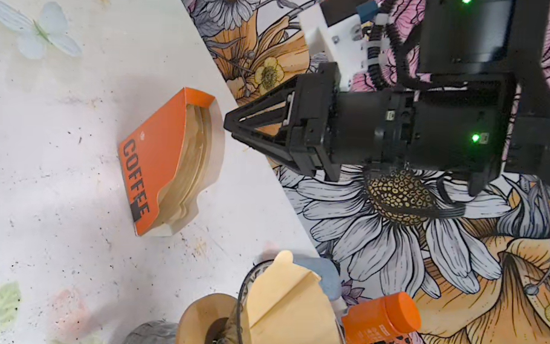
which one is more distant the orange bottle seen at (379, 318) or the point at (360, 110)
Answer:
The orange bottle seen at (379, 318), I'd say.
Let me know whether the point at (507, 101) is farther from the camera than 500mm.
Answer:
Nope.
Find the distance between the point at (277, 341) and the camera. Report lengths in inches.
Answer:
12.2in or so.
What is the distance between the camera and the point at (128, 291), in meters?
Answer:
I'd estimate 0.388m.
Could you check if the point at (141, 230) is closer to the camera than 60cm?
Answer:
Yep.
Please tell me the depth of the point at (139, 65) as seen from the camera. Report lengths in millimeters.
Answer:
Looks like 583mm.
